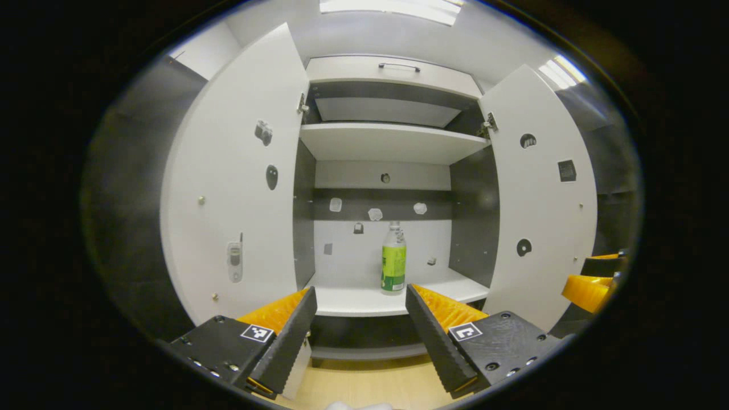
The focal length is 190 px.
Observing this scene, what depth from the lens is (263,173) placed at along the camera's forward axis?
19.8cm

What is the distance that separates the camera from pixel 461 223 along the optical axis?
51.5cm

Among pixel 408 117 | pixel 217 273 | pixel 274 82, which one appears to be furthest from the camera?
pixel 408 117

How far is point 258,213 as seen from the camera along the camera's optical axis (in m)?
0.192

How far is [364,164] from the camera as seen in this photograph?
1.877ft

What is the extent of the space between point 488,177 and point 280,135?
0.464m

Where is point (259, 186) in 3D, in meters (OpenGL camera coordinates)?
(-0.126, 0.028, -0.192)

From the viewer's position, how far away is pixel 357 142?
425 mm

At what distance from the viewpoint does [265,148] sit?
0.197 metres

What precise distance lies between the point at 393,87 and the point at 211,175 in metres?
0.440

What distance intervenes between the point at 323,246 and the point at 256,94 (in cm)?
49.2

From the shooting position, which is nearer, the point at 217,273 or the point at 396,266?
the point at 217,273

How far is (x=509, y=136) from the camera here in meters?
0.269

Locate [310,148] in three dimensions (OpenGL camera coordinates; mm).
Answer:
(-147, 181, -458)

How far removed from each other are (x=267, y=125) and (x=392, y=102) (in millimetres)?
383

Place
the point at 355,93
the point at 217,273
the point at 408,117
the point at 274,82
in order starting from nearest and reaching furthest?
the point at 217,273
the point at 274,82
the point at 355,93
the point at 408,117

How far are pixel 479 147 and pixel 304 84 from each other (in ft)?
1.508

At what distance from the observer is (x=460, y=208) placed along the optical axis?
1.725 ft

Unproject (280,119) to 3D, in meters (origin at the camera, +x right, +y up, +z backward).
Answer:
(-0.126, 0.150, -0.225)

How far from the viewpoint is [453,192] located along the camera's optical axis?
22.60 inches

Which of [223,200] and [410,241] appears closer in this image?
[223,200]

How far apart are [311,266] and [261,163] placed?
401mm

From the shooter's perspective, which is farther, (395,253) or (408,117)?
(408,117)
